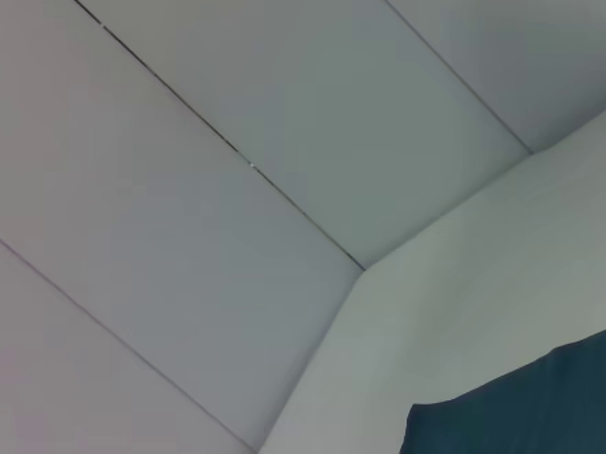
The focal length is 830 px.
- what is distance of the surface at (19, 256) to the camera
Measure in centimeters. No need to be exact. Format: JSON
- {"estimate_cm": 107}
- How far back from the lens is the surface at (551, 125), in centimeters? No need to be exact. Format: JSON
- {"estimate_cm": 112}
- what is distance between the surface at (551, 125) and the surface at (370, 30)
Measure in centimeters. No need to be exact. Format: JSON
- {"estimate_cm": 28}
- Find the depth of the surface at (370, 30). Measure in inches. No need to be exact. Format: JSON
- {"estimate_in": 45}
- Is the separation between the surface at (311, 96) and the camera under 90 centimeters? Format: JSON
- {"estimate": false}
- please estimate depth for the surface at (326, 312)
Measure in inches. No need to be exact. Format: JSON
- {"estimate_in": 52}
